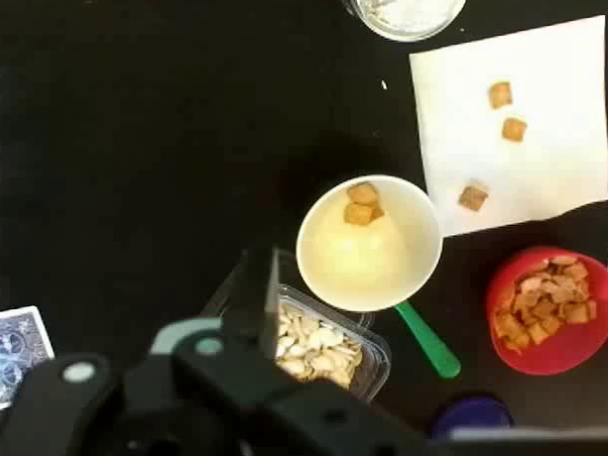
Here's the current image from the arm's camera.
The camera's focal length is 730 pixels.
### Estimate the camera's range to the red bowl @ (x=559, y=359).
A. 217 mm
B. 672 mm
C. 123 mm
D. 382 mm
B.

### Estimate the camera's range to the napkin @ (x=544, y=167).
A. 1348 mm
B. 295 mm
C. 138 mm
D. 631 mm
D.

### Estimate the camera's range to the cream bowl @ (x=380, y=274).
A. 608 mm
B. 1163 mm
A.

### Estimate the camera's range to the worktop @ (x=148, y=127).
A. 561 mm
B. 71 mm
C. 282 mm
D. 141 mm
A.

### Grasp planning: width of the napkin @ (x=544, y=167)?
A. 100 mm
B. 61 mm
C. 267 mm
D. 164 mm
D.

